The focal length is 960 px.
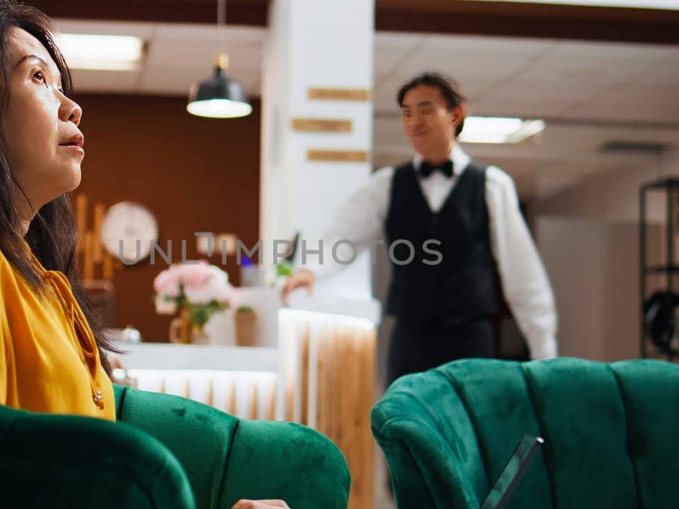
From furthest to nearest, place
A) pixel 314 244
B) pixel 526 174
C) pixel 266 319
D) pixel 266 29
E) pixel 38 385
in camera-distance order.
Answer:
pixel 526 174 → pixel 266 29 → pixel 314 244 → pixel 266 319 → pixel 38 385

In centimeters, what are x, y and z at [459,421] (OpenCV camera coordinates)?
(19, 27, 156)

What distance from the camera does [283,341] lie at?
3.47 meters

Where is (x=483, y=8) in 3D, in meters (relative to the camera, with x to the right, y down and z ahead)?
(0.87, -1.49, 5.88)

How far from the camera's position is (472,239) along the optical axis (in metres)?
2.13

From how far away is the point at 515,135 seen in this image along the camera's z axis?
8.72 meters

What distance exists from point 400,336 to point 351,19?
3.07m

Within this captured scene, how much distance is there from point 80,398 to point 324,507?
0.41 meters

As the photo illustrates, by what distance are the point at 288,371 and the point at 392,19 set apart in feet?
10.6

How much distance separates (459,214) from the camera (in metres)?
2.10

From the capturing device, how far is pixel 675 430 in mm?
1692

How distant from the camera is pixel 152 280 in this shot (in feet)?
26.4

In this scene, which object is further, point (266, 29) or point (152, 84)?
point (152, 84)

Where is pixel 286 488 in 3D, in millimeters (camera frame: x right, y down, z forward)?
(-71, 312, 1282)

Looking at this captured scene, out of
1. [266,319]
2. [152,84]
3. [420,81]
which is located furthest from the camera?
[152,84]

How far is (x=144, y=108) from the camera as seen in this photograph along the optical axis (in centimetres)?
815

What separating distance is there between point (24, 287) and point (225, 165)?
24.2 feet

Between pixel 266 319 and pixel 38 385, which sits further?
pixel 266 319

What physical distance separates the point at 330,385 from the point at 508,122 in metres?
5.55

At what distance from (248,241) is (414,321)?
6.05m

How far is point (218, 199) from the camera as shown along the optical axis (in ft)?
27.2

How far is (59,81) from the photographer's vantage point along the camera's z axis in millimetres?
1178

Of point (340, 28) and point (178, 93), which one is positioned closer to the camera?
point (340, 28)
